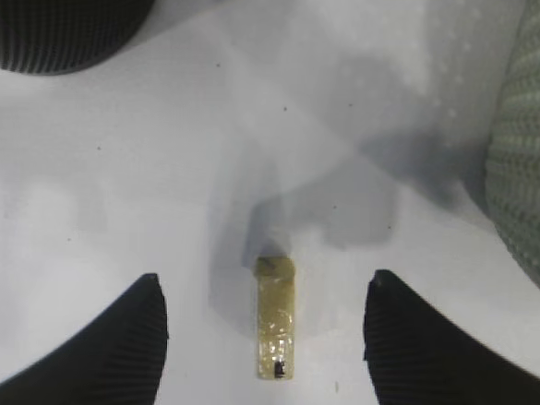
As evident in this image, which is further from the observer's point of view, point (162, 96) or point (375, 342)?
point (162, 96)

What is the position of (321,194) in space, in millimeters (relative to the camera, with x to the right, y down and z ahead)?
(17, -3, 152)

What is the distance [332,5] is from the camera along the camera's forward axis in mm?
143

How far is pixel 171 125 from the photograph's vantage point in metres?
0.148

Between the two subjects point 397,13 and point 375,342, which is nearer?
point 375,342

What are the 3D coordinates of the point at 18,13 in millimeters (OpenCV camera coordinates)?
(-52, -39, 93)

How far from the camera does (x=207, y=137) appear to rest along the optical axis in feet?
0.489

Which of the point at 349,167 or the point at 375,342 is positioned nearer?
the point at 375,342

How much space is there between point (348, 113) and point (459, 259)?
0.204ft

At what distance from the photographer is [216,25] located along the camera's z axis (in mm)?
144

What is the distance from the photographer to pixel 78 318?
6.21 inches

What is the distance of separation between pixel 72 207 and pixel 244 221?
58 millimetres

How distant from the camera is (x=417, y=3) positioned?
0.471ft

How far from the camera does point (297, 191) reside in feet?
0.499

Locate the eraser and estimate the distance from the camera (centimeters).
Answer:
(276,318), 13.6 centimeters

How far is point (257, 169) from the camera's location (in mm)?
151

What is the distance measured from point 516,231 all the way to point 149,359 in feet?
0.312

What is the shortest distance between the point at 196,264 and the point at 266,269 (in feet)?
0.090
